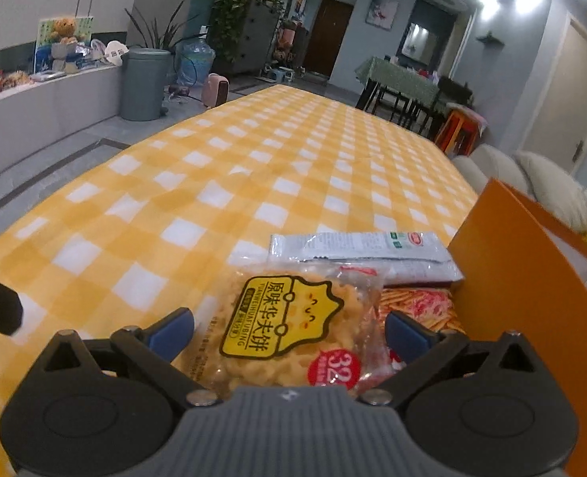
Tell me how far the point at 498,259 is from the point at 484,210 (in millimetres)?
47

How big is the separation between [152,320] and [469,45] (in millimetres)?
4636

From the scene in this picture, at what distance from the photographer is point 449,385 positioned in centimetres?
5.5

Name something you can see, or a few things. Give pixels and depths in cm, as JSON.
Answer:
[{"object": "red-printed snack bag", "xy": [422, 307], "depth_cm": 16.4}, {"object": "cloth", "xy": [255, 160], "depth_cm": 34.8}, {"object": "dining table", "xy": [406, 84], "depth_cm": 269.8}, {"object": "orange box", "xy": [530, 291], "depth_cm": 11.8}, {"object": "yellow label", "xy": [291, 327], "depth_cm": 12.8}, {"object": "grey bin", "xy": [144, 84], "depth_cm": 127.6}]

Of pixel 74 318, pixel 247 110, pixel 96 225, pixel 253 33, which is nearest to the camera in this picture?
pixel 74 318

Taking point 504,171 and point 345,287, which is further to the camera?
point 504,171

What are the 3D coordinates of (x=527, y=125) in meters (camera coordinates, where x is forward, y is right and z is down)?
(1.864, 2.045, -0.984)

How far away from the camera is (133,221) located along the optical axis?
0.20 m

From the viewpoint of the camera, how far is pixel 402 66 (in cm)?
273.1

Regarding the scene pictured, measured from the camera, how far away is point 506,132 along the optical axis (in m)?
1.98

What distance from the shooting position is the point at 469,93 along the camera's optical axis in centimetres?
255.2

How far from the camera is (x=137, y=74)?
1226 millimetres

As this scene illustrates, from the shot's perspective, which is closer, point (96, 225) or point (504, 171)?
point (96, 225)

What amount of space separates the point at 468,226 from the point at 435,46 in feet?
17.77

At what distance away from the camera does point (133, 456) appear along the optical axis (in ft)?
0.11

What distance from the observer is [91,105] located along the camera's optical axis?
114.6 centimetres

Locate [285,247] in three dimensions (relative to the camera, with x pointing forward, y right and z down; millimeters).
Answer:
(222, -6, 7)

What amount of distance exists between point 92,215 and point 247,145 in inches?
9.22
